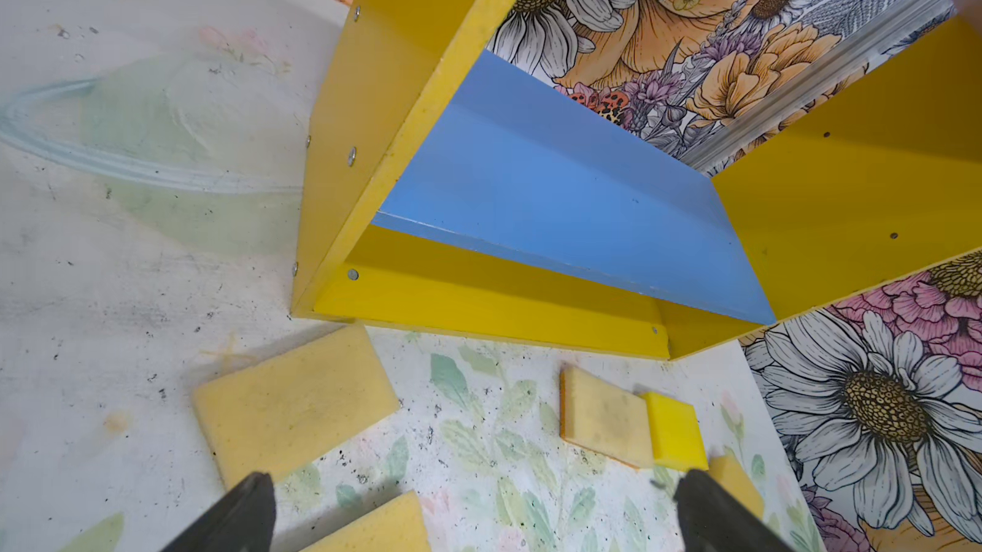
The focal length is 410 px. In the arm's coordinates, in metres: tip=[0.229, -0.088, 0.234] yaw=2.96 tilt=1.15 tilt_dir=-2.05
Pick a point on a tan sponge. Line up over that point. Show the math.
Tan sponge: pixel (605, 417)
Where the gripper would land: (271, 542)
Offset right in the picture ≈ 0.296 m
Offset up in the picture ≈ 0.104 m
Picture right, in the arm's axes = (cos(yaw), sin(yaw)) = (cos(2.96), sin(2.96)) = (-0.984, 0.181)
Picture up, in the arm's axes = (-sin(yaw), cos(yaw)) = (-0.181, -0.984)
Move = offset right × picture right + offset up × picture up = 0.296 × (-0.984, 0.181) + 0.104 × (-0.181, -0.984) = (-0.310, -0.049) m
Target = tip + move = (0.229, -0.088) + (-0.310, -0.049) = (-0.081, -0.137) m
Length of the move = √((-0.310)² + (-0.049)²) = 0.314 m
Lined up before moving (within 0.02 m)? 0.314 ≥ 0.02, so no
